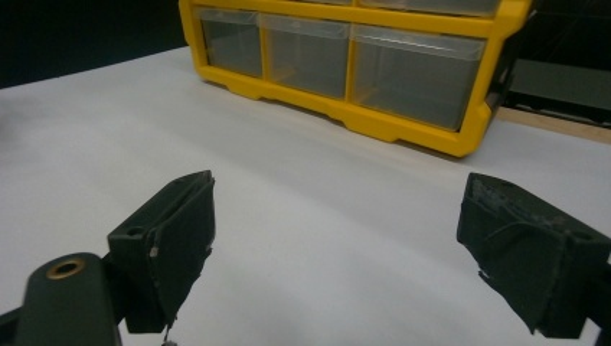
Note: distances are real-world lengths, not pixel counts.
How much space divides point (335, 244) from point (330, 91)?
19.7 centimetres

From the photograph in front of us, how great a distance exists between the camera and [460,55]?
24.8 cm

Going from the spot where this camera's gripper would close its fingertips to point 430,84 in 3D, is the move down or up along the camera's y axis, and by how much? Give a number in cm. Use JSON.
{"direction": "up", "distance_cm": 8.5}

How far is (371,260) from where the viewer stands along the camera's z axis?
0.204 meters

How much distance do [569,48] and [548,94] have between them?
5.58 inches

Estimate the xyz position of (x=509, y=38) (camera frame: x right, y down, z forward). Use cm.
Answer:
(16.4, -10.8, 24.9)

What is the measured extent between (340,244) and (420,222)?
64 mm

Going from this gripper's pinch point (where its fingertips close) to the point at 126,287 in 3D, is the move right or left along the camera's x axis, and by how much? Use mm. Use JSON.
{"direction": "left", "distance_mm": 47}

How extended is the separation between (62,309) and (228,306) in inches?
5.37

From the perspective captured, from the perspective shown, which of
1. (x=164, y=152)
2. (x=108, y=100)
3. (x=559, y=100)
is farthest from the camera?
(x=108, y=100)

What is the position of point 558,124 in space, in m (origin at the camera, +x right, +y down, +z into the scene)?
(0.287, -0.054, 0.352)

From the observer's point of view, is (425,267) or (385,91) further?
(385,91)

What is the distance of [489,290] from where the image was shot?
0.184 m

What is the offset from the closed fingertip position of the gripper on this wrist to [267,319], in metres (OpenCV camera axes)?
(-0.029, 0.074, 0.058)

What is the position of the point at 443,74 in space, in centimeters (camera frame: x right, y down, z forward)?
(11.8, -8.4, 26.6)

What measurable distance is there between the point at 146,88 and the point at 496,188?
0.492m

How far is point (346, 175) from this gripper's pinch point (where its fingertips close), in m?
0.171

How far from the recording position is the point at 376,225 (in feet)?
0.751

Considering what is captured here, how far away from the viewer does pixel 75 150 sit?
0.316m

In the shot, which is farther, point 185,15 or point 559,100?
point 185,15

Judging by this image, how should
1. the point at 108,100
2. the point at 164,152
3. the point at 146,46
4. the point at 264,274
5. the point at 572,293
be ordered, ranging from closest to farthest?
the point at 572,293 < the point at 264,274 < the point at 164,152 < the point at 108,100 < the point at 146,46

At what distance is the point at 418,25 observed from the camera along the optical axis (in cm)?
26.1

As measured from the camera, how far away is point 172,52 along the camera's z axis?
624mm

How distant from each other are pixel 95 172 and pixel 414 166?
0.293m

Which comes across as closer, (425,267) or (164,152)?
(425,267)

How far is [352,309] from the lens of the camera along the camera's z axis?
17.6 cm

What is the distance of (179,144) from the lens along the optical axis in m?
0.326
